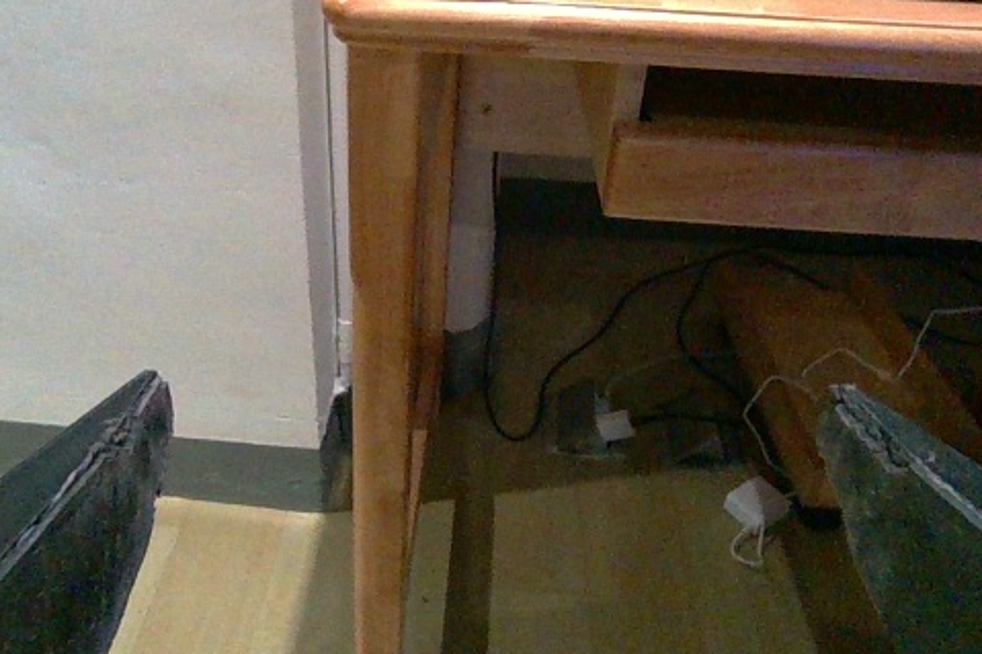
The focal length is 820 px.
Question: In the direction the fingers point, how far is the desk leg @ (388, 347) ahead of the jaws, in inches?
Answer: 12.4 inches

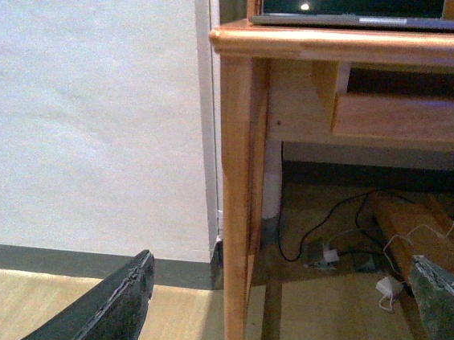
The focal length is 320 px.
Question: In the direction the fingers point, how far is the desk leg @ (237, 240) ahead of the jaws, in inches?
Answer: 12.4 inches

